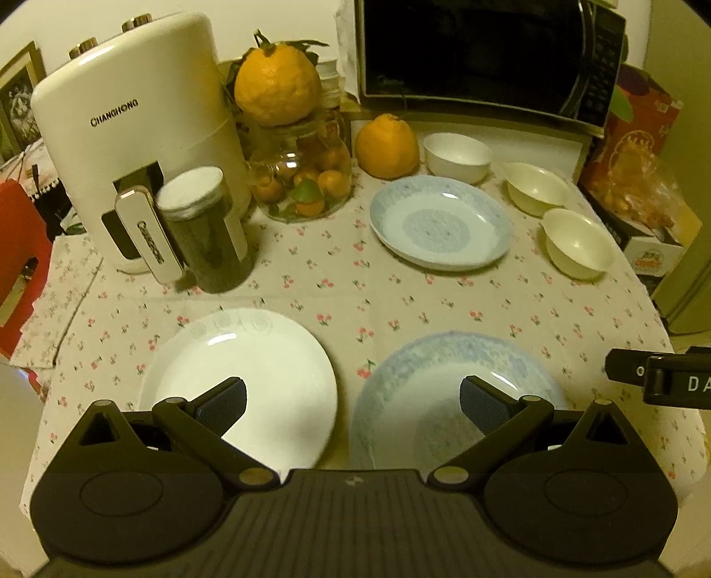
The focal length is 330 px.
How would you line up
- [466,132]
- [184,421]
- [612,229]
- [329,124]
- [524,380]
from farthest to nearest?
1. [612,229]
2. [466,132]
3. [329,124]
4. [524,380]
5. [184,421]

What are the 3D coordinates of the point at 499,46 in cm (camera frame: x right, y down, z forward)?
(21.3, -36.7, 33.4)

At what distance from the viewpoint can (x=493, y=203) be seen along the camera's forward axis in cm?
39.3

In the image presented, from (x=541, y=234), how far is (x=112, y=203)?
537 millimetres

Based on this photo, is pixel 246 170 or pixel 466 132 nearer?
pixel 246 170

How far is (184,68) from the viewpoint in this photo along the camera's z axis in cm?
23.4

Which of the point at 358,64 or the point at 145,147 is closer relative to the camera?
the point at 145,147

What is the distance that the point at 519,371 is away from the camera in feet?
0.83

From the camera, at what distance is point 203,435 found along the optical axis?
0.07m

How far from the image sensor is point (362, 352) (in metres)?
0.29

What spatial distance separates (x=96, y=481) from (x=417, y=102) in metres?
0.61

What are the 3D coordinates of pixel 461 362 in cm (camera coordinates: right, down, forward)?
(9.4, 5.4, 27.0)

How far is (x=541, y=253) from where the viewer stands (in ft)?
1.23

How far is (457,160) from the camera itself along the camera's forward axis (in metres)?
0.49

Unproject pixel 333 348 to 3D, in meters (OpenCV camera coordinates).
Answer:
(-0.017, 0.043, 0.296)

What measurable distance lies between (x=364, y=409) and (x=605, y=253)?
381mm

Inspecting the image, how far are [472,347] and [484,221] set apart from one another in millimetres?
208

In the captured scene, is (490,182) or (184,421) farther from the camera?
(490,182)

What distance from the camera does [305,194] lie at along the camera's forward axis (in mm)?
385

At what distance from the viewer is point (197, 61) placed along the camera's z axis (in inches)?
9.63

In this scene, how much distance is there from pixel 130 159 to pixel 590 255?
0.57 meters

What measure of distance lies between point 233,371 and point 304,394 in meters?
0.07

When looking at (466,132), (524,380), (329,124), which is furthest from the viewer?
(466,132)
